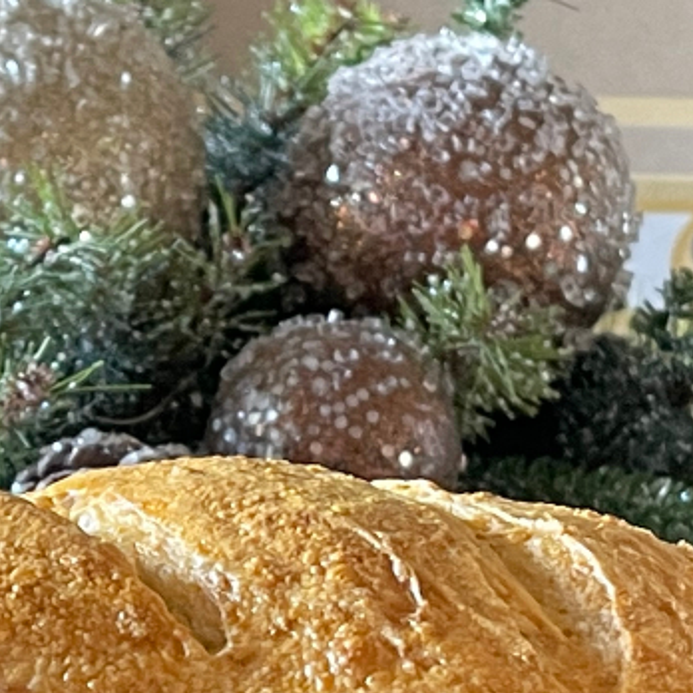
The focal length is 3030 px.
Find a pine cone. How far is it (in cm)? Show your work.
Location: (90, 457)
Edge pixels: (14, 478), (190, 451)
Apparent size = √((190 − 14)² + (478 − 451)²) = 178 px
Real size ≈ 3.3 cm
Distance = focal length × real size ÷ apparent size = 3030 × 3.3 ÷ 178 = 56.2 cm
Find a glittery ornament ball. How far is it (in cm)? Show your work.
Location: (461, 176)
Edge pixels: (289, 160), (632, 196)
Apparent size = √((632 − 289)² + (196 − 160)²) = 345 px
Real size ≈ 6.7 cm
Distance = focal length × real size ÷ apparent size = 3030 × 6.7 ÷ 345 = 58.8 cm
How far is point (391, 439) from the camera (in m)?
0.56
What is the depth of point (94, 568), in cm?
43.0
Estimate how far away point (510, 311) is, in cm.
58.4
